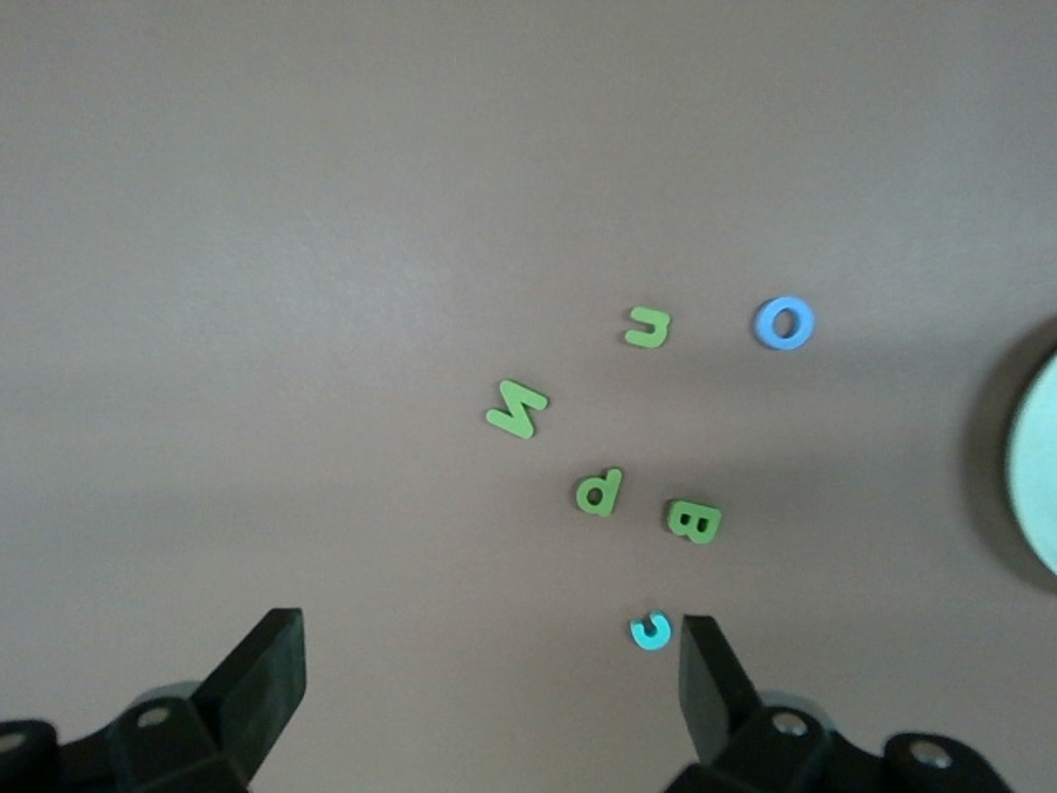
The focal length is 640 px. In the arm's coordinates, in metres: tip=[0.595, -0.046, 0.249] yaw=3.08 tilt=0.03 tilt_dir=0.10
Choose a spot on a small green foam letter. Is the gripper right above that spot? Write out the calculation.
Small green foam letter: pixel (519, 397)
Where the gripper would land: (528, 463)
Error right in the image ≈ -0.005 m
Error up in the image ≈ 0.045 m
Image right, in the arm's axes = (cos(yaw), sin(yaw)) = (cos(3.08), sin(3.08)) = (-0.998, 0.062)
Image up, in the arm's axes = (-sin(yaw), cos(yaw)) = (-0.062, -0.998)
Move = error right * image right + error up * image up = -0.005 * (-0.998, 0.062) + 0.045 * (-0.062, -0.998) = (0.002, -0.045) m
Target = tip + move = (0.595, -0.046) + (0.002, -0.045) = (0.597, -0.091) m
Length of the move = sqrt(0.002^2 + (-0.045)^2) = 0.045 m
Lined up (within 0.02 m)? 0.045 >= 0.02, so no
